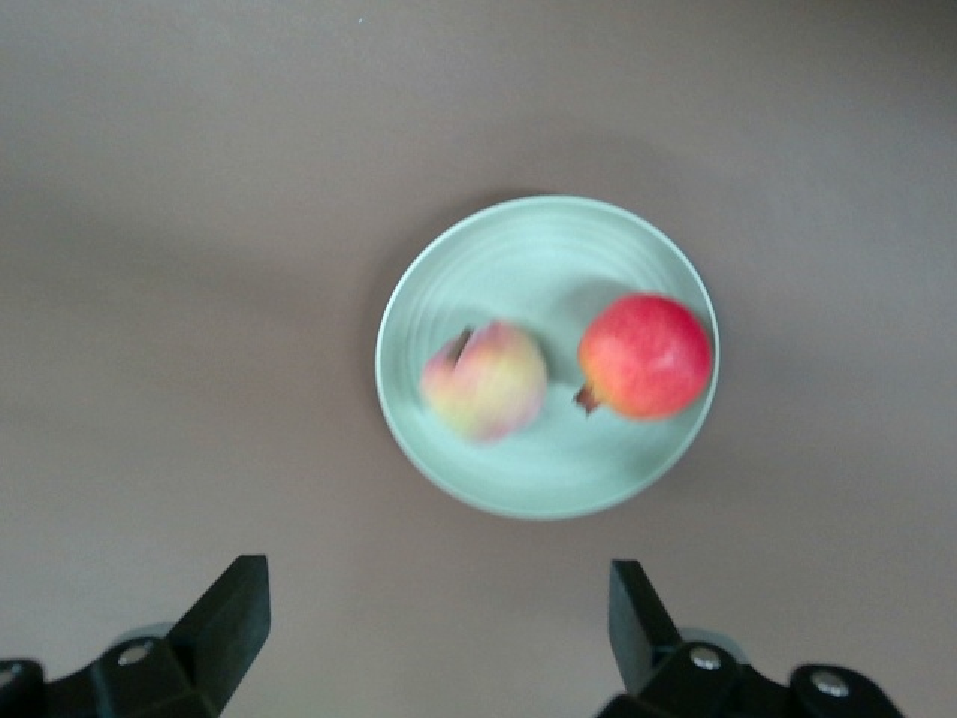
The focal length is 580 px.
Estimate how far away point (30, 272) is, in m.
0.388
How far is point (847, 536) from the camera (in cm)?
44.1
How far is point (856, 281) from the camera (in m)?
0.381
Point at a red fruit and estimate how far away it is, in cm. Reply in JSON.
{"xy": [646, 347], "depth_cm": 33.5}
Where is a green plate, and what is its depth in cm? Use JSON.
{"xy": [540, 262], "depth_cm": 37.5}
